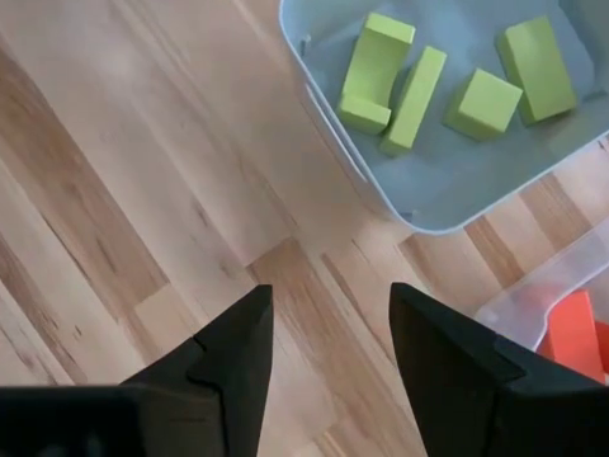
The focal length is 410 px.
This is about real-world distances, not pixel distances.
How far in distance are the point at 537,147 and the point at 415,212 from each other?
8.7 cm

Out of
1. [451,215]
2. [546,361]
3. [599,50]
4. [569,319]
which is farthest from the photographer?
[599,50]

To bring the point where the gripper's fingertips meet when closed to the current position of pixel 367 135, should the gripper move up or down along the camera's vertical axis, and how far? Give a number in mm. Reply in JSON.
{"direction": "up", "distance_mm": 79}

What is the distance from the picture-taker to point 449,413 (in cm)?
7.3

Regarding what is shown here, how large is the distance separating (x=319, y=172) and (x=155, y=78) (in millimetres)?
121

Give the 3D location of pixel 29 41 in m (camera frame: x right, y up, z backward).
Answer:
(-0.174, 0.118, -0.255)

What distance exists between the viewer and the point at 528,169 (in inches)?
8.84

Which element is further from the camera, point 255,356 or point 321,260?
point 321,260

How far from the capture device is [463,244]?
0.910 feet

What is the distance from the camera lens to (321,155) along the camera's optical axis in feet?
0.885

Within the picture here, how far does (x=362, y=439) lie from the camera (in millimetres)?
273

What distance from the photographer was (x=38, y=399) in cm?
3.5

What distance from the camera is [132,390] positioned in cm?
3.5

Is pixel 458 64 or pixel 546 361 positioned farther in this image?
pixel 458 64

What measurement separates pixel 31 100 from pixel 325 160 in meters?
0.191

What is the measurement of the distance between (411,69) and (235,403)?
239 mm

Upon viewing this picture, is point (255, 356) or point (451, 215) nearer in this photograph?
point (255, 356)

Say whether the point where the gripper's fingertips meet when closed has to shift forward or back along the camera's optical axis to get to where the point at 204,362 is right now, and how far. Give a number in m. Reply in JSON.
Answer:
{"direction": "back", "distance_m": 0.044}

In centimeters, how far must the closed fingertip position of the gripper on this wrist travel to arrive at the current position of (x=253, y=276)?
16.3

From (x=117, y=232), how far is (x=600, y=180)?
32.5 cm

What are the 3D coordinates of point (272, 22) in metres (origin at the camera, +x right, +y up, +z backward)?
(-0.021, 0.134, -0.266)

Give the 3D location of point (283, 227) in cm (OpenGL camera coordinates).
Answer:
(-1.4, 0.0, -26.8)

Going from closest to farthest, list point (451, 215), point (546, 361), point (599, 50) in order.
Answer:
point (546, 361), point (451, 215), point (599, 50)

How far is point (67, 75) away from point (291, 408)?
258mm

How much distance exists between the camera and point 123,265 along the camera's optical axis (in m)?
0.260

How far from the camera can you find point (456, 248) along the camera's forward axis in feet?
0.908

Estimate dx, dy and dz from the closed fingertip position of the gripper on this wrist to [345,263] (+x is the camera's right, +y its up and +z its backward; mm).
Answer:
(18, -4, -162)
